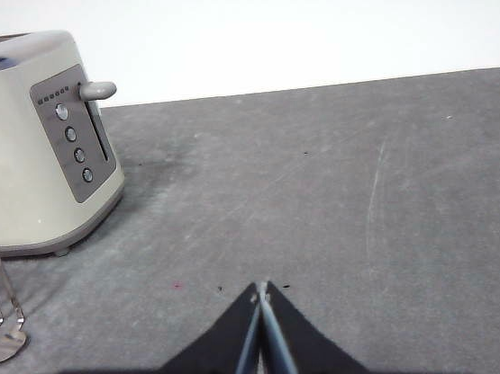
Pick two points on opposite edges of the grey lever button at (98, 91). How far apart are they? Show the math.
Physical size ≈ 3.1 cm
Edge pixels: (79, 91), (114, 91)
Size in pixels = 114 - 79 = 35 px
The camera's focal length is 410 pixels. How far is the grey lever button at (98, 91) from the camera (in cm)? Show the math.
Depth = focal length * physical size / size in pixels = 410 * 3.1 / 35 = 36.3 cm
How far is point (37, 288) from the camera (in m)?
0.353
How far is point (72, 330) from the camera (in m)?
0.305
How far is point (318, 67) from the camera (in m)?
0.724
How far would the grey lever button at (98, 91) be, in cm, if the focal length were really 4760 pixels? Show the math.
Depth = focal length * physical size / size in pixels = 4760 * 3.1 / 35 = 421.6 cm
